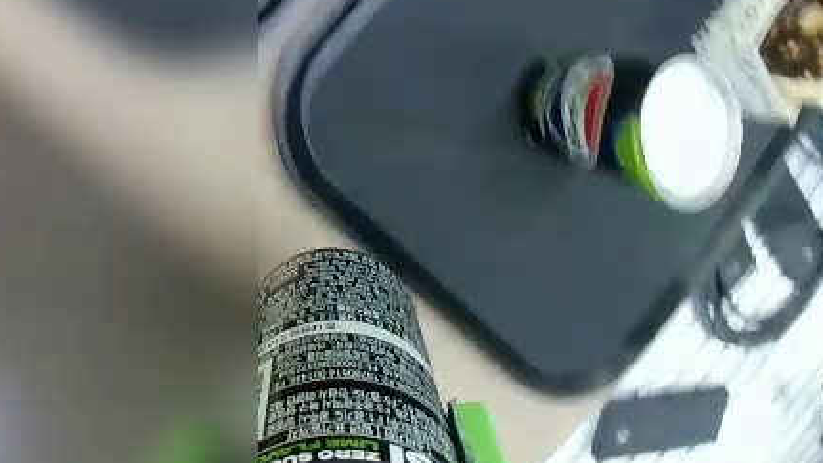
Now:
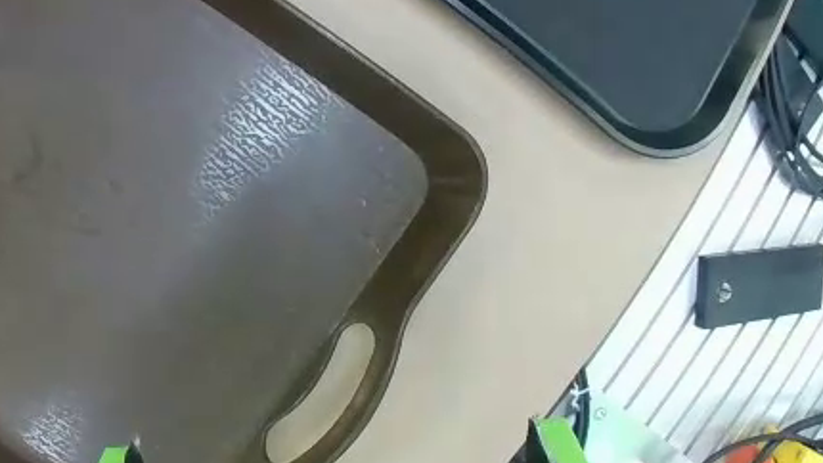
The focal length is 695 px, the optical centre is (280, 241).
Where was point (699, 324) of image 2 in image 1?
[595, 455]
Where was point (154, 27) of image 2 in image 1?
[101, 266]
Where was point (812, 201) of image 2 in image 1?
[725, 347]
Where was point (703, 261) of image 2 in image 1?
[608, 405]
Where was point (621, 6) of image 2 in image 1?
[557, 259]
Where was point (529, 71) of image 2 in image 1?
[454, 321]
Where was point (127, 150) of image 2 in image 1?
[74, 372]
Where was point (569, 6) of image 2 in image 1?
[505, 261]
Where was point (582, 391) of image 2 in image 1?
out of view
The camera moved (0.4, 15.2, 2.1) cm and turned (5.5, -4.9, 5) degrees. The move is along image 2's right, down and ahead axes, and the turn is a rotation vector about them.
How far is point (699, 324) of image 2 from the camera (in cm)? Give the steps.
Match in image 1: (595, 455)
Lens distortion: too large to triangulate
Depth by eye ≈ 50.0 cm
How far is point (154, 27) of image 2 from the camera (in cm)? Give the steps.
Match in image 1: (101, 266)
Lens distortion: too large to triangulate
Depth by eye ≈ 31.6 cm
